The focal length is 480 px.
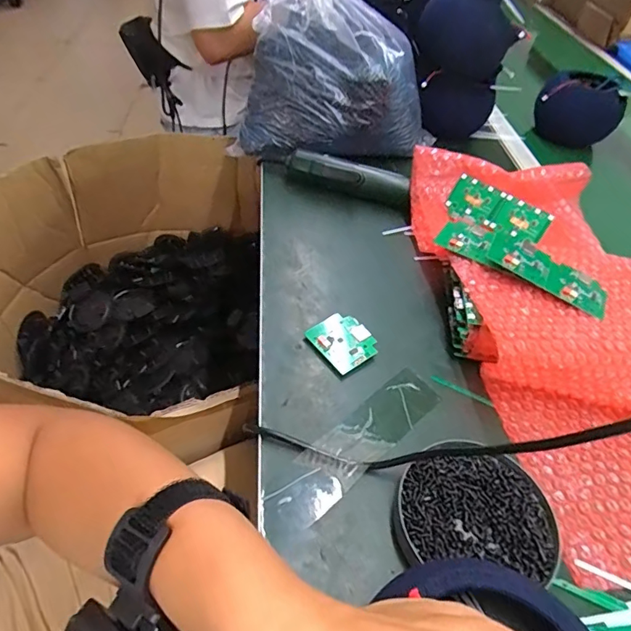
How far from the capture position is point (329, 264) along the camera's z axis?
0.552 meters

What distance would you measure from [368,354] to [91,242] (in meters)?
0.816

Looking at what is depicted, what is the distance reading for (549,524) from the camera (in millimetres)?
353

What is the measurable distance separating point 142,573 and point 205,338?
0.820 meters

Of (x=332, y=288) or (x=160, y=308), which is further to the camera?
(x=160, y=308)

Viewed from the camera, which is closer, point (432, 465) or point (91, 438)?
point (91, 438)

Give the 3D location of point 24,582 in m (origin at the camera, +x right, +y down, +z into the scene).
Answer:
(-0.272, 0.249, 0.449)

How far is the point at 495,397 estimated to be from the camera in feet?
1.469

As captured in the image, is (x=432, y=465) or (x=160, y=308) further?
(x=160, y=308)

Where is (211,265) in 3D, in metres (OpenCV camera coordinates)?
(-0.232, -0.112, 1.056)

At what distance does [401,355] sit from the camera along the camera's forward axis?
470 mm

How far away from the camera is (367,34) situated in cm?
63.5

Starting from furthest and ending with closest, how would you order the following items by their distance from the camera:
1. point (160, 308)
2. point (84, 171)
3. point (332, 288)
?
point (160, 308), point (84, 171), point (332, 288)

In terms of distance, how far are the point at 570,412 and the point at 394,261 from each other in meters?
0.241

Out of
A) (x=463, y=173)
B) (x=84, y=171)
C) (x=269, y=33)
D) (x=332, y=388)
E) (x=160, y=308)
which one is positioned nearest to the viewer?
(x=332, y=388)

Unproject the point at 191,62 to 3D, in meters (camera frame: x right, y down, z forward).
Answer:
(-0.276, -0.563, 1.043)

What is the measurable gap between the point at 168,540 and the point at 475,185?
1.711 ft

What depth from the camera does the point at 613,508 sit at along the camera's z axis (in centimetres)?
38.2

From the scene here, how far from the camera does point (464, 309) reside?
1.487ft

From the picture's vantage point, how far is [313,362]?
1.495 feet

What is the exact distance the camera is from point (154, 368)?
3.294 ft

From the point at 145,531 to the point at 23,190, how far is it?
0.842 meters

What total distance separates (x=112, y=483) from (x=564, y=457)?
352 millimetres
